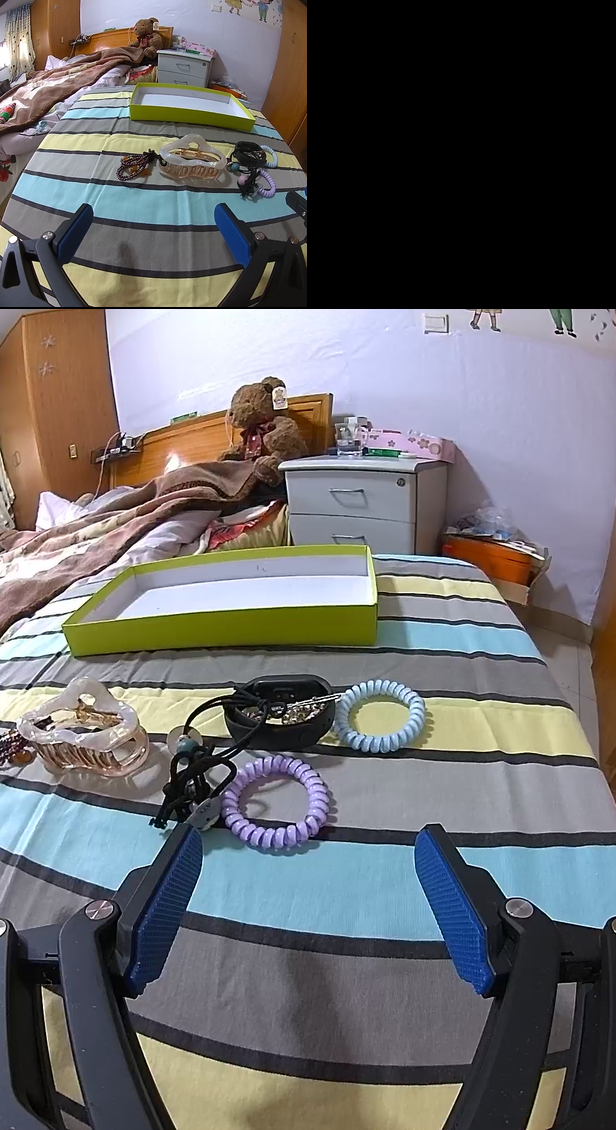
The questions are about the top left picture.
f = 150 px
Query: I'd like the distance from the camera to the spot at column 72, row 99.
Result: about 51.0 centimetres
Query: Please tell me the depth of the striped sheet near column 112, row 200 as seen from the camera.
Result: about 15.9 centimetres
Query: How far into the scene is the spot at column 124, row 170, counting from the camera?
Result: about 19.2 centimetres
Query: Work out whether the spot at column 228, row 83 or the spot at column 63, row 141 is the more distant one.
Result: the spot at column 228, row 83
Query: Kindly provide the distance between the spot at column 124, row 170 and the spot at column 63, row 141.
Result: about 14.4 centimetres
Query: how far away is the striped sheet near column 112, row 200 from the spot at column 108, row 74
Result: about 76.3 centimetres
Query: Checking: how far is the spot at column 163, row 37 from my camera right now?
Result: about 108.8 centimetres
